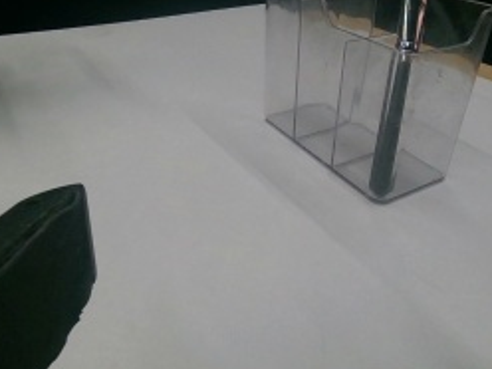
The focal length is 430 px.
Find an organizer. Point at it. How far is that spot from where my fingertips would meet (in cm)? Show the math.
Where the fingertips would meet: at (297, 193), depth ≈ 11.2 cm
Organizer: at (318, 104), depth ≈ 26.2 cm
Ahead = object depth - fingertip depth = 26.2 - 11.2 = 15.0 cm
Right of the fingertips ≈ 2.5 cm
Down from the fingertips ≈ -4.5 cm
Straight-line distance = √(ahead² + right² + down²) = √(15.0² + 2.5² + (-4.5)²) = 15.9 cm
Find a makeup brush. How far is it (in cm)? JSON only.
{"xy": [413, 32], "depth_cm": 23.5}
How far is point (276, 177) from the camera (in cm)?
26.5
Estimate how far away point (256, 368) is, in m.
0.160
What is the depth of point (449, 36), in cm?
23.5
